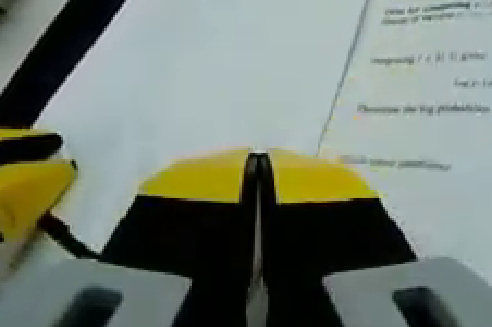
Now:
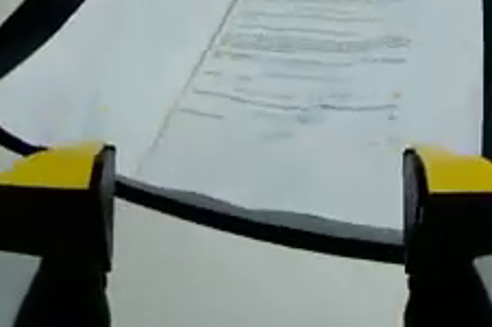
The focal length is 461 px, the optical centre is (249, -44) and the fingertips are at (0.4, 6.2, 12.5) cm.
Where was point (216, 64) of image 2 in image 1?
[395, 38]
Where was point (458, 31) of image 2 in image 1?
out of view
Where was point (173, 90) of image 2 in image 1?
[312, 114]
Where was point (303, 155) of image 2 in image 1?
out of view
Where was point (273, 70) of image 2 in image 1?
out of view
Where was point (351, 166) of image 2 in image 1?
out of view
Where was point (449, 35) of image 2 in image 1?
out of view
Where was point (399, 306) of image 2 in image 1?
out of view
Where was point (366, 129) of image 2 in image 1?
out of view
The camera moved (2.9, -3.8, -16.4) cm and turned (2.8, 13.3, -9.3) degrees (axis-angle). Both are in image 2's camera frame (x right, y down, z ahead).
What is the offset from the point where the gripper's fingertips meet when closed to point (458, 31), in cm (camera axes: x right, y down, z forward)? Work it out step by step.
In image 1: out of view, so can't triangulate
Depth by eye ≈ 25.8 cm
Right of the camera ≈ 12.7 cm
Down from the camera ≈ 4.6 cm
Offset = (right, down, depth) − fingertips = (12.7, 4.6, 25.8) − (0.4, 6.2, 12.5) = (12.3, -1.6, 13.3) cm
Would closing now pinch that exact spot? no
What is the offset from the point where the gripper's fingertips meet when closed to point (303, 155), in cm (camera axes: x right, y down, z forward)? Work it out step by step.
In image 1: out of view, so can't triangulate
Depth by eye ≈ 22.2 cm
Right of the camera ≈ 2.8 cm
Down from the camera ≈ 10.3 cm
Offset = (right, down, depth) − fingertips = (2.8, 10.3, 22.2) − (0.4, 6.2, 12.5) = (2.4, 4.1, 9.7) cm
Would closing now pinch that exact spot? no
